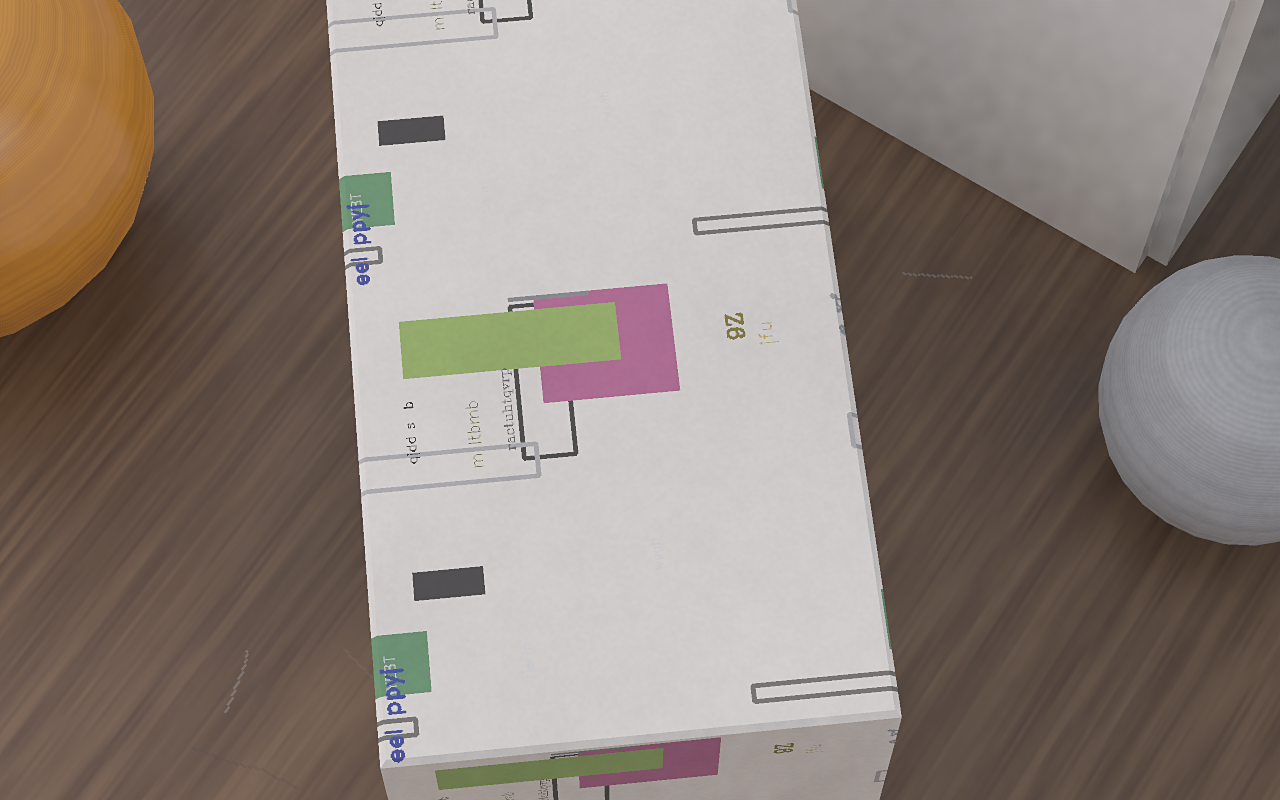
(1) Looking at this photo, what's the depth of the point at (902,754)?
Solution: The depth of the point at (902,754) is 43.5 centimetres.
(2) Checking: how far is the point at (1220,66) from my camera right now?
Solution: The distance from the camera to the point at (1220,66) is 41.5 centimetres.
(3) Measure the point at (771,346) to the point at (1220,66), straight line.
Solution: The point at (1220,66) lies at a distance from the point at (771,346) of about 8.2 centimetres.
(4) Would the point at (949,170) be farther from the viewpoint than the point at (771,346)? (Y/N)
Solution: Y.
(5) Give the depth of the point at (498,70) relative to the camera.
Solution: Measured from the camera, the point at (498,70) is 40.1 centimetres away.
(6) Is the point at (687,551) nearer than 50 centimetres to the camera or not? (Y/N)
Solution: Y.
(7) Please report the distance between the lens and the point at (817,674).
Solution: From where the picture was taken, the point at (817,674) is about 36.5 centimetres away.
